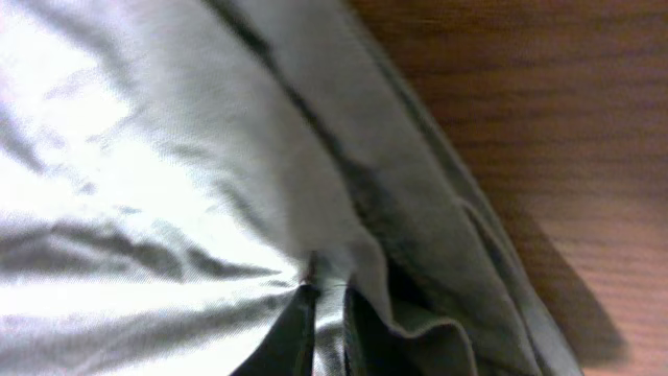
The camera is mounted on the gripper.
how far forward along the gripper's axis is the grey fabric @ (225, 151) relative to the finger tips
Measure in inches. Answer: 0.2
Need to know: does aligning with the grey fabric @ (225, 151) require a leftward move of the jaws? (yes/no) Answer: yes
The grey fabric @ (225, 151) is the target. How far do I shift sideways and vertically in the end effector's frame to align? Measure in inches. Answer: left: 1.0 / up: 1.8
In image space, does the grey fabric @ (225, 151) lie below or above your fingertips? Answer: above
